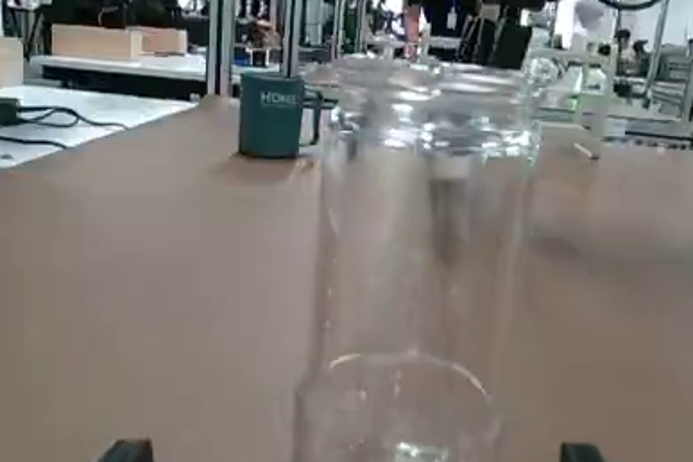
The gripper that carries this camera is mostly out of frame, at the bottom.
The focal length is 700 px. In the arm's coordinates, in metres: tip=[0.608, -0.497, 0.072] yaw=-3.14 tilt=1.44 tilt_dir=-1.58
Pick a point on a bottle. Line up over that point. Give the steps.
Bottle: pixel (400, 378)
Where the gripper would land: below the image
Offset right in the image ≈ 0.007 m
Offset up in the image ≈ 0.016 m
Image right, in the arm's axes = (cos(yaw), sin(yaw)) = (cos(-3.14), sin(-3.14)) = (-1.000, -0.002)
Image up, in the arm's axes = (-sin(yaw), cos(yaw)) = (0.002, -1.000)
Move = offset right × image right + offset up × image up = 0.007 × (-1.000, -0.002) + 0.016 × (0.002, -1.000) = (-0.007, -0.016) m
New position = tip + move = (0.608, -0.497) + (-0.007, -0.016) = (0.601, -0.513) m
Length of the move = √((-0.007)² + (-0.016)²) = 0.017 m
Lined up to begin with (within 0.02 m)? 0.017 < 0.02, so yes
